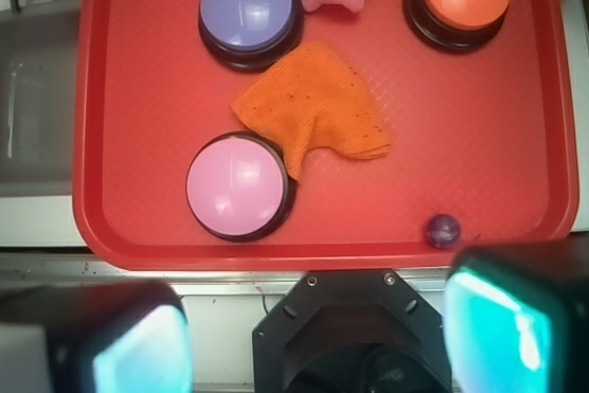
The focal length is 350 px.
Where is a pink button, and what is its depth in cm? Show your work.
Pixel: (239, 183)
Endpoints: (216, 139), (259, 236)
Apparent size = sqrt((259 - 216)**2 + (236 - 139)**2) = 106 px
Physical size ~ 7.7 cm
Depth = focal length * physical size / apparent size = 350 * 7.7 / 106 = 25.4 cm
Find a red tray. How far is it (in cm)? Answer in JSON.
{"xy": [531, 77], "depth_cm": 29.2}
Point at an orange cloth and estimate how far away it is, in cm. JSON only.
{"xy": [311, 112], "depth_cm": 24.7}
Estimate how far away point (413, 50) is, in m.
0.291
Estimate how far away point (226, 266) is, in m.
0.266
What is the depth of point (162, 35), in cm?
28.8
